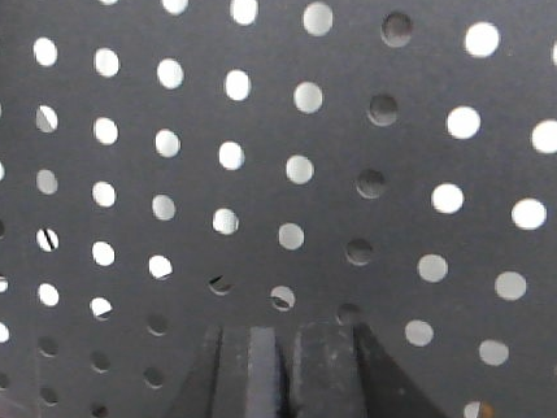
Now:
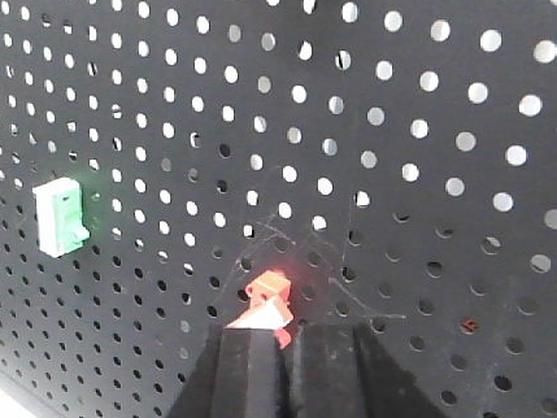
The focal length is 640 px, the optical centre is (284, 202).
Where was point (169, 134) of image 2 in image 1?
out of view
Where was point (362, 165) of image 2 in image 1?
[42, 302]
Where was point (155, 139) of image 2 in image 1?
out of view
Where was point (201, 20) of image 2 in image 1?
out of view
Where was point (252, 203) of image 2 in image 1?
out of view
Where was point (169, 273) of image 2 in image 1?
out of view
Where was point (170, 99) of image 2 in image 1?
out of view
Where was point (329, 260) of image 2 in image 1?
out of view
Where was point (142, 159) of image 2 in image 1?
out of view
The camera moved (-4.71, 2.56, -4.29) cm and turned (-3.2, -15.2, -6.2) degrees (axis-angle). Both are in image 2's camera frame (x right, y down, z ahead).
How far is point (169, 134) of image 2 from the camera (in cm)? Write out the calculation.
Match in image 1: out of view, so can't triangulate
Depth ≈ 27.8 cm
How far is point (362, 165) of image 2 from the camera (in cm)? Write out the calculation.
Match in image 1: (42, 302)
Lens distortion: small
With the camera's turn undone = (42, 302) rotated by (3.2, 15.2, 6.2) degrees = (216, 244)
Parallax in x = 216 − 362 = -146 px
Pixels from centre = 216 − 284 = -68 px
Depth = (focal length × move right − pixels from centre × move ahead) / parallax = (640 × (-4.71) − (-68) × (-4.29)) / (-146) = (-3014.4 − 291.72) / (-146) = -3306.12 / (-146) = 22.6 cm
